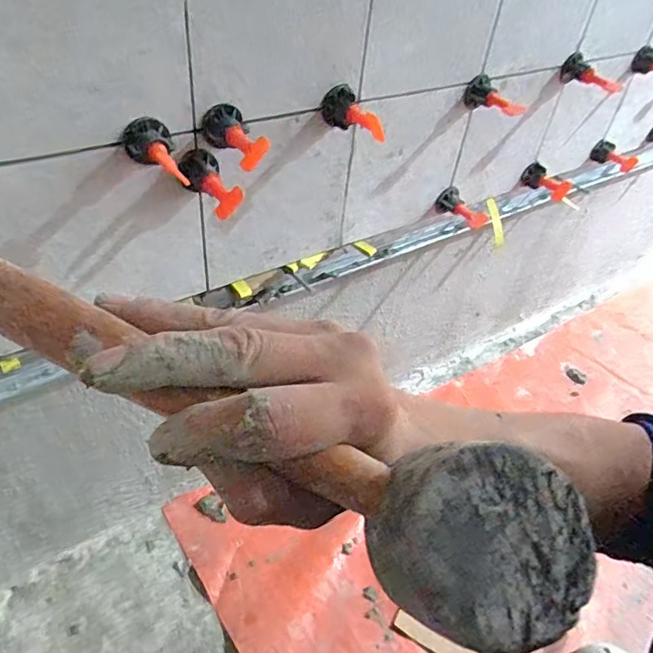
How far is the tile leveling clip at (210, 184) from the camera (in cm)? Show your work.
Edge pixels: (182, 154), (236, 209)
Actual span ≈ 5.6 cm
Span in pixels = √((236 - 182)² + (209 - 154)²) = 77 px
Focal length ≈ 530 px
Distance from the camera = focal length × actual span / span in pixels = 530 × 5.6 / 77 = 38.5 cm
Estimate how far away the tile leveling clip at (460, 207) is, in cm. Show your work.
Edge pixels: (439, 193), (479, 228)
Actual span ≈ 6.1 cm
Span in pixels = √((479 - 439)² + (228 - 193)²) = 53 px
Distance from the camera = focal length × actual span / span in pixels = 530 × 6.1 / 53 = 61.0 cm
